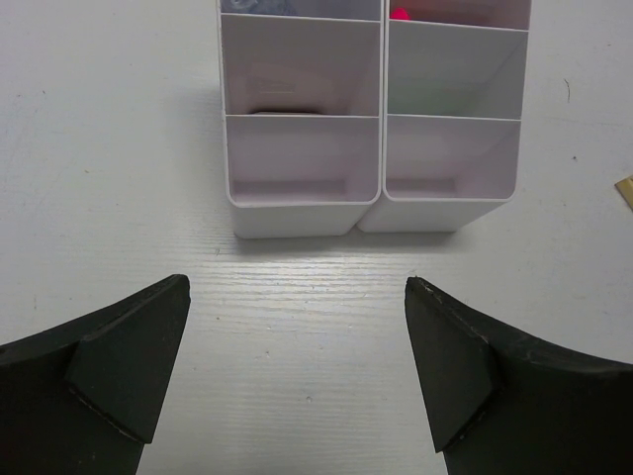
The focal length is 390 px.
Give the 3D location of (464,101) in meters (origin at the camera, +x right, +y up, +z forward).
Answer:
(0.122, 0.110, 0.303)

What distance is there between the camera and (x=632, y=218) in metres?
0.35

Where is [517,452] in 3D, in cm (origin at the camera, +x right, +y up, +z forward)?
(3.9, -3.9, 7.1)

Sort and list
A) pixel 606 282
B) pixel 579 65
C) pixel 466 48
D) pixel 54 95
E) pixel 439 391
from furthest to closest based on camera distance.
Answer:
pixel 579 65, pixel 606 282, pixel 54 95, pixel 466 48, pixel 439 391

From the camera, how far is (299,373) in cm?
27.4

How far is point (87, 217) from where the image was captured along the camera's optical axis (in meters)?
0.28

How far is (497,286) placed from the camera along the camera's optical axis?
1.031 ft

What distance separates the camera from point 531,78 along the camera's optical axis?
38.3cm

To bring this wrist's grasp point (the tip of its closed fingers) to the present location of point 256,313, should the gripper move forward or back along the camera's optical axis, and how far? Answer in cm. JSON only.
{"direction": "forward", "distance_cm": 13.2}

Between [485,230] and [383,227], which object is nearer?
[383,227]

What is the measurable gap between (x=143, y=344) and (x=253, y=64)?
20.1 centimetres

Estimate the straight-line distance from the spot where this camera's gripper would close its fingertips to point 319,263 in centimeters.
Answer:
15.0

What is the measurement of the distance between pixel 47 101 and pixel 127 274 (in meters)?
0.16

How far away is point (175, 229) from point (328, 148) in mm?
129

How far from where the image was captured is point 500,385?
74mm

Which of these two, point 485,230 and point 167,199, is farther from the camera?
point 485,230

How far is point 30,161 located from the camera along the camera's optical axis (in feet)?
0.95

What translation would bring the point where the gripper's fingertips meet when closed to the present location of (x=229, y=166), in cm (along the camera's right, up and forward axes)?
(-4.3, 6.2, 8.7)

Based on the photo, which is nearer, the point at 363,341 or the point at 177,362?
the point at 177,362

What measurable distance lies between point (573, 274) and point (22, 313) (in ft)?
1.40

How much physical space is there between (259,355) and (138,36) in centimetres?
28.8

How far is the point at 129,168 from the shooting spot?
0.981 ft

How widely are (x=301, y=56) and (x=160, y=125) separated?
134 millimetres

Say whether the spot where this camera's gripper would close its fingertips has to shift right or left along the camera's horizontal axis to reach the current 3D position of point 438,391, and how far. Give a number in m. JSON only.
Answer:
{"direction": "right", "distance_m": 0.042}

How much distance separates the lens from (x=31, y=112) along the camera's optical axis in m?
0.30

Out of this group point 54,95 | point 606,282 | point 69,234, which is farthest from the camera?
point 606,282

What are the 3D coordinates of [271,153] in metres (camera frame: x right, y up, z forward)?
(-0.025, 0.059, 0.262)
